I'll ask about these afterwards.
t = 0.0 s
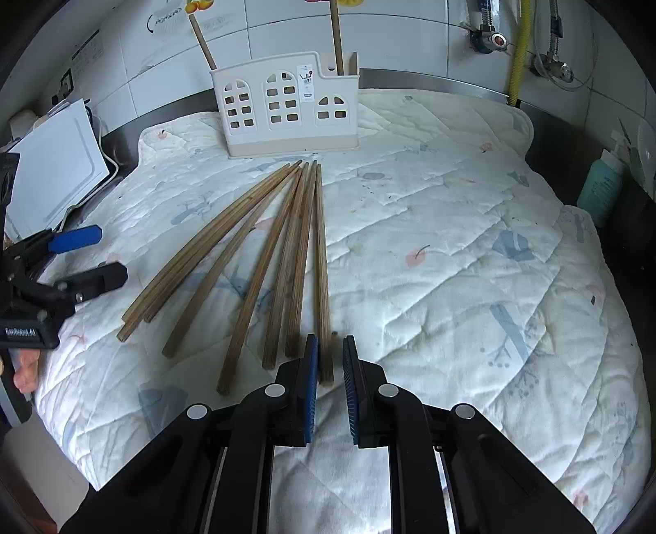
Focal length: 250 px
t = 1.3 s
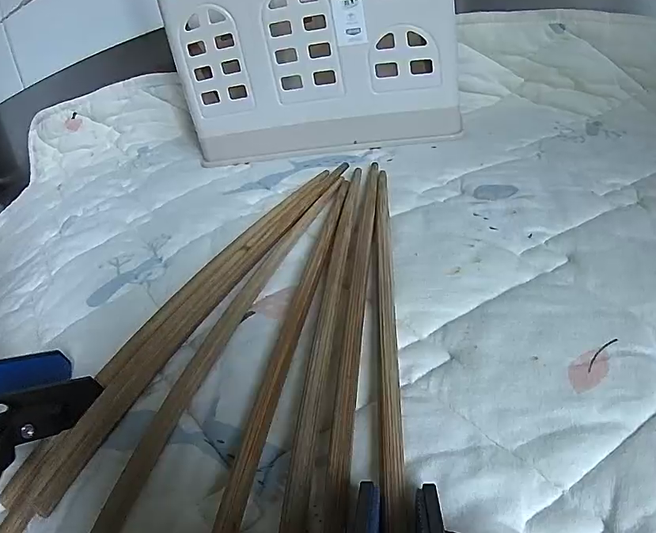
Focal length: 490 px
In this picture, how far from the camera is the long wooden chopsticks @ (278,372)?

16.1 cm

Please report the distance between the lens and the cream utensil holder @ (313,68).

29.8 cm

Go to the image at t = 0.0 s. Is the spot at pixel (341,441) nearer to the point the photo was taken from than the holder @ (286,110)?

yes

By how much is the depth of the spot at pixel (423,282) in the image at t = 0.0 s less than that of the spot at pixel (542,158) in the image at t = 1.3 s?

11.9 cm

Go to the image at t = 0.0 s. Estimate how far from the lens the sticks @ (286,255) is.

17.0 cm

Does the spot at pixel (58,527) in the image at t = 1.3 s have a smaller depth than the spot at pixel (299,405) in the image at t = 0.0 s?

no

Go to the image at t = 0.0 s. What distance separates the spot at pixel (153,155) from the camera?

40.5 cm

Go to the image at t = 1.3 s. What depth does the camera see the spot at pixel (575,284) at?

17.2 cm

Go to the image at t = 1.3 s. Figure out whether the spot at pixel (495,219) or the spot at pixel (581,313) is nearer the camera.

the spot at pixel (581,313)

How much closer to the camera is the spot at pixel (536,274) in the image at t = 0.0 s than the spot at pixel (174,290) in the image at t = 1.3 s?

7.7 cm

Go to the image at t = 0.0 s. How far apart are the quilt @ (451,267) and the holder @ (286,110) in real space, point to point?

26.6 cm

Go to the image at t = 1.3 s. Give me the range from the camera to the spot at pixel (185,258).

24.7 cm

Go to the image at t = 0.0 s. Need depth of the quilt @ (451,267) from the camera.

15.9 cm

